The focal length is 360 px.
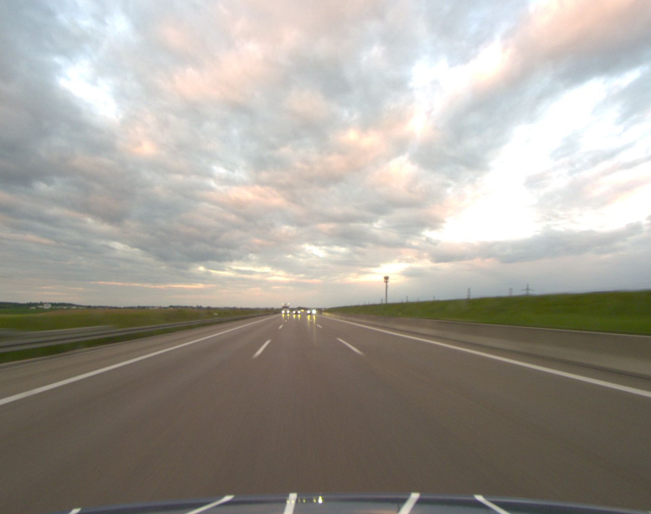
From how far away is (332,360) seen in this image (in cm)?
1104

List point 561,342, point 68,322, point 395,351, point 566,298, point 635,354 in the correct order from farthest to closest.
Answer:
point 566,298, point 68,322, point 395,351, point 561,342, point 635,354

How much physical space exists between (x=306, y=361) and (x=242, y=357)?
2821 millimetres

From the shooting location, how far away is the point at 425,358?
11324mm

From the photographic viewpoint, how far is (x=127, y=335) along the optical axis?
1870 cm

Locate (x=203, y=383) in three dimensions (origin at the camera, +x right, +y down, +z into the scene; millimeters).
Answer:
(-2874, 2921, 7848)

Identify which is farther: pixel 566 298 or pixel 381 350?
pixel 566 298

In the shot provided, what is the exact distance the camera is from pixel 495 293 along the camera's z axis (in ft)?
208

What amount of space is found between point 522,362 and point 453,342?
16.9ft

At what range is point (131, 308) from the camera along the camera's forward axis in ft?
83.4

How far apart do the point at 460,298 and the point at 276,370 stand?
70.1 meters

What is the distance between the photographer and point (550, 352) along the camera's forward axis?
33.6 ft

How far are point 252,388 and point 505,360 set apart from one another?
25.0 ft

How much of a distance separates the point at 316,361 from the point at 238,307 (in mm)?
67112

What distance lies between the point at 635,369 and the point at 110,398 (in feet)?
34.9

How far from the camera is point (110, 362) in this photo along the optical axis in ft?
36.9

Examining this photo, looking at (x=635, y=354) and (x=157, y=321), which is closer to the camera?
(x=635, y=354)

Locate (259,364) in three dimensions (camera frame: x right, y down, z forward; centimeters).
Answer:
(-206, 329, 1060)

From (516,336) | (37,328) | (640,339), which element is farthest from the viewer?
(37,328)

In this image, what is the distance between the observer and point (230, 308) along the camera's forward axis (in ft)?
219

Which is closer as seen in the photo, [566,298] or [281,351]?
[281,351]

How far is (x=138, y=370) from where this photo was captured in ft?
31.5

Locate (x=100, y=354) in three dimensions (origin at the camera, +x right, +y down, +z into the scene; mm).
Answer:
(-9245, 3907, 13561)
